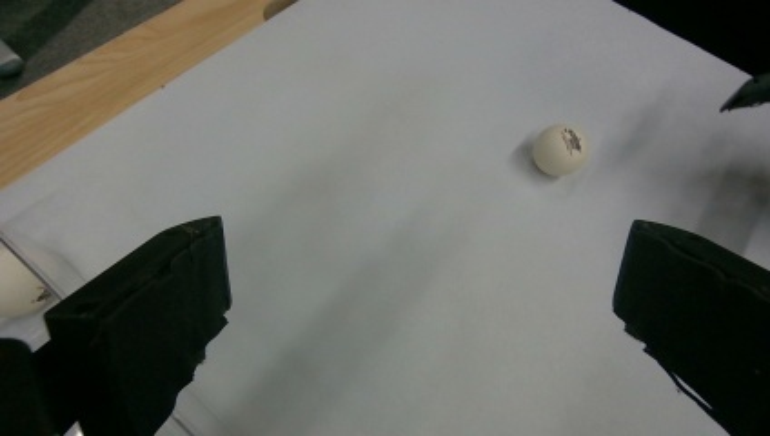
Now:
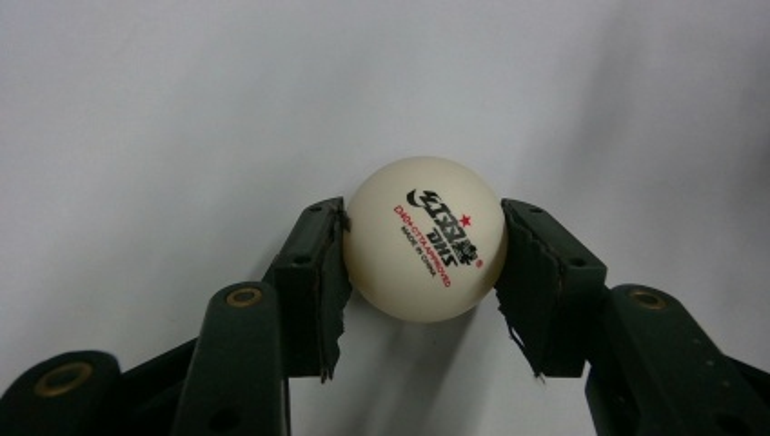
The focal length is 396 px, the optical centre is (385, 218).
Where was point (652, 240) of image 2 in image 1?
[647, 188]
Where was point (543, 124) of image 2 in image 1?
[612, 139]
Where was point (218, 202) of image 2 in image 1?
[490, 132]
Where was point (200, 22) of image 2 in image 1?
[486, 73]
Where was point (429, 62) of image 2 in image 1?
[570, 106]
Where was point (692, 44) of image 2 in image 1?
[685, 126]
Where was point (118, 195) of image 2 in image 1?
[457, 121]
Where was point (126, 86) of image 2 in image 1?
[460, 88]
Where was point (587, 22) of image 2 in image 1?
[639, 107]
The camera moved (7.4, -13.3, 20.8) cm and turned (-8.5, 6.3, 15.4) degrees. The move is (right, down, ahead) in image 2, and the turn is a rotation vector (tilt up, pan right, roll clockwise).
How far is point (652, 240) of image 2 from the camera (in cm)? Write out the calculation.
Match in image 1: (647, 188)
Lens distortion: small
With the camera's turn undone = (647, 188) rotated by (8.5, -6.3, -15.4) degrees = (572, 71)
Disparity in y = 71 - 240 = -169 px
Pixels from centre = 71 - 218 = -147 px
Depth = (focal length * move down - pixels from centre * move ahead) / disparity = (396 * (-13.3) - (-147) * 20.8) / (-169) = (-5266.8 - (-3057.6)) / (-169) = -2209.2 / (-169) = 13.1 cm
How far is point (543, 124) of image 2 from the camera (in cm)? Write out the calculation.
Match in image 1: (612, 139)
Lens distortion: small
With the camera's turn undone = (612, 139) rotated by (8.5, -6.3, -15.4) degrees = (531, 29)
Disparity in y = 29 - 124 = -95 px
Pixels from centre = 29 - 218 = -189 px
Depth = (focal length * move down - pixels from centre * move ahead) / disparity = (396 * (-13.3) - (-189) * 20.8) / (-95) = (-5266.8 - (-3931.2)) / (-95) = -1335.6 / (-95) = 14.1 cm
